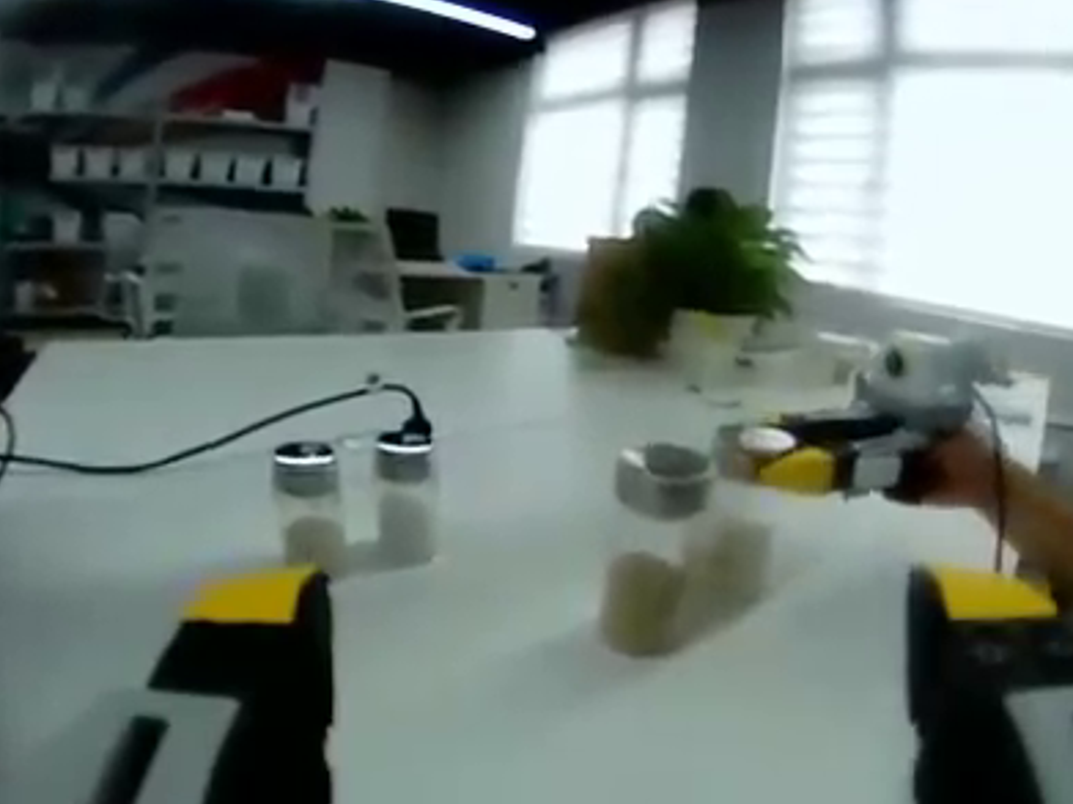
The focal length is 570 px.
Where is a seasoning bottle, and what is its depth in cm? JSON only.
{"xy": [305, 467], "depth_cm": 30.8}
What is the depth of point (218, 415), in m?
0.56
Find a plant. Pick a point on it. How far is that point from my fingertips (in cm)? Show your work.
Where the fingertips would meet: pixel (610, 546), depth ≈ 12.4 cm
Plant: pixel (720, 256), depth ≈ 107.2 cm
Ahead = object depth - fingertip depth = 107.2 - 12.4 = 94.8 cm
Right of the fingertips ≈ 19.0 cm
Down from the fingertips ≈ -18.1 cm
Total distance = sqrt(ahead^2 + right^2 + down^2) = sqrt(94.8^2 + 19.0^2 + (-18.1)^2) = 98.4 cm
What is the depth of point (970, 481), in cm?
35.4
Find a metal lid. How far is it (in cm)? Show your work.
Location: (657, 481)
Edge pixels: (616, 481), (709, 481)
Size in pixels = 709 - 616 = 93 px
Actual size ≈ 5.0 cm
Distance = focal length * actual size / size in pixels = 570 * 5.0 / 93 = 30.6 cm
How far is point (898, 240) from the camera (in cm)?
236.7
